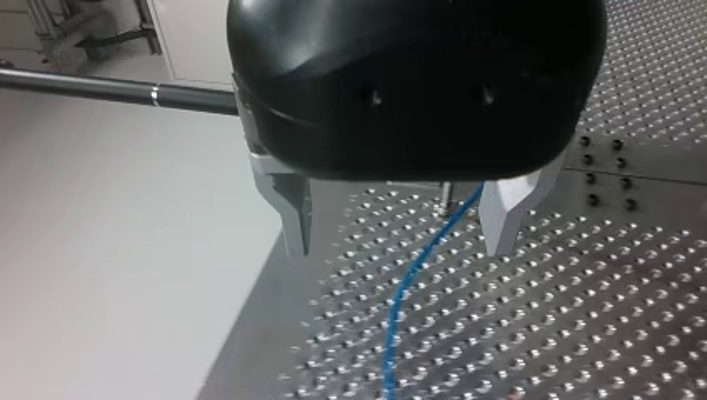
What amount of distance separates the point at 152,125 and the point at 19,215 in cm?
51.7

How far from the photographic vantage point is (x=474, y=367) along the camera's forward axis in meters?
0.32

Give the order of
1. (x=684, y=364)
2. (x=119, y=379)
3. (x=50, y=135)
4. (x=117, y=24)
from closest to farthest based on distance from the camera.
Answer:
1. (x=684, y=364)
2. (x=119, y=379)
3. (x=50, y=135)
4. (x=117, y=24)

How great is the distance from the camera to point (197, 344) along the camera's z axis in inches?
46.31

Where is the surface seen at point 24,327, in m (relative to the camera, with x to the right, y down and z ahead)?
(-0.804, 0.269, 1.218)

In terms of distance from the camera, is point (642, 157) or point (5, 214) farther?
point (5, 214)

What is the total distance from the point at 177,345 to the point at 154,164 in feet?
2.31

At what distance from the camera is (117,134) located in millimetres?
1766

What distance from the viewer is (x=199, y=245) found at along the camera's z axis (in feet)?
4.56

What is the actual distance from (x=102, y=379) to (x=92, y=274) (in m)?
0.32

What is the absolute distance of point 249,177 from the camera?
1.58 metres

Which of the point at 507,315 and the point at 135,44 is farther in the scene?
the point at 135,44

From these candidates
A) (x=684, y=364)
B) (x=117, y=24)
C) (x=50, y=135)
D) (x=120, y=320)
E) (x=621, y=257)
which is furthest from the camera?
(x=117, y=24)

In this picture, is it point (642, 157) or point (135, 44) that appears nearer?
point (642, 157)

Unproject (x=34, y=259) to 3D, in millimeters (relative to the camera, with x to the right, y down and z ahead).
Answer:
(-878, 118, 1373)

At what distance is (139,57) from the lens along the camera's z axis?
2.15m

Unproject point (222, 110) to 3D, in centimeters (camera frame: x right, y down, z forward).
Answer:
(-17.5, -13.4, 64.9)

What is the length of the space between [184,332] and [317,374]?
3.198 feet

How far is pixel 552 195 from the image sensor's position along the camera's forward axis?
17.68 inches

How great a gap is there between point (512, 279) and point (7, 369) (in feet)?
4.01

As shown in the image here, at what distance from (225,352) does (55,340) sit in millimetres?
1075

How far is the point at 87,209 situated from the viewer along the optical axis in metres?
1.50

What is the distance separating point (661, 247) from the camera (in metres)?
0.40
